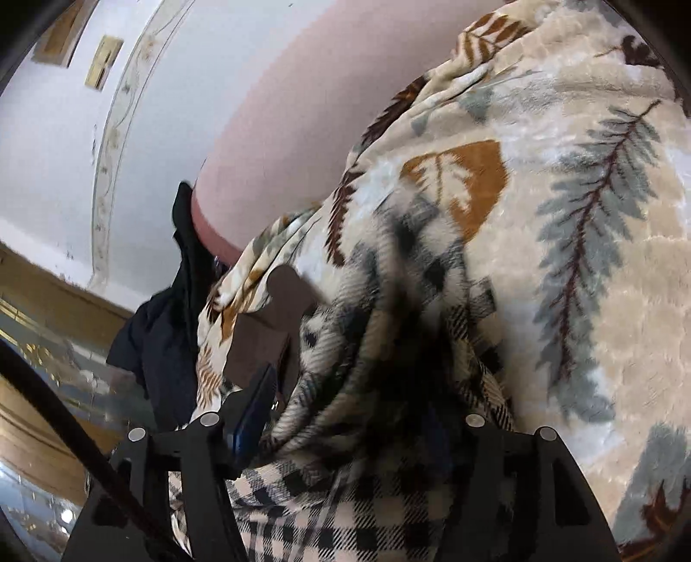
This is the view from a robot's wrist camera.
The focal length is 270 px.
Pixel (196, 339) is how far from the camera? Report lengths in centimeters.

53.3 centimeters

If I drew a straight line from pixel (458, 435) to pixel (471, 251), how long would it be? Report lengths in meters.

0.116 meters

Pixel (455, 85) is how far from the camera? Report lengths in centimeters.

19.7 centimeters

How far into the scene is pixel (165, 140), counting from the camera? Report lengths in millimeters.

529 millimeters

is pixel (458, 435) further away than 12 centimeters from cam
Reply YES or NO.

NO

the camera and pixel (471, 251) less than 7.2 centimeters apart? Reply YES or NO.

NO

